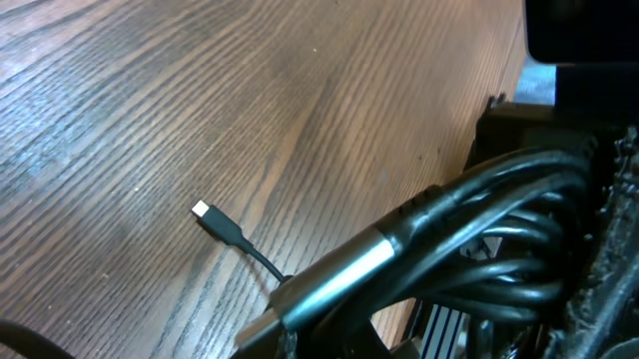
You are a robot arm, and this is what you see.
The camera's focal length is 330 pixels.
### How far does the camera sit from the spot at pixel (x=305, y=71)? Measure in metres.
Roughly 0.236 metres from the viewpoint.

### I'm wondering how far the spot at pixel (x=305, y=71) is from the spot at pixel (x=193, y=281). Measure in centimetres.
Somewhere around 15.9 centimetres.

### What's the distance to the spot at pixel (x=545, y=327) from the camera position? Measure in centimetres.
Estimated at 7.4 centimetres.

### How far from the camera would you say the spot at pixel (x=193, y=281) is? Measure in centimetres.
I'd say 17.7 centimetres.

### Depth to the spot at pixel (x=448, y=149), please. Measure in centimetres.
Approximately 36.5 centimetres.

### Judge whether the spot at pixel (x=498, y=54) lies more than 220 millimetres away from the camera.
Yes

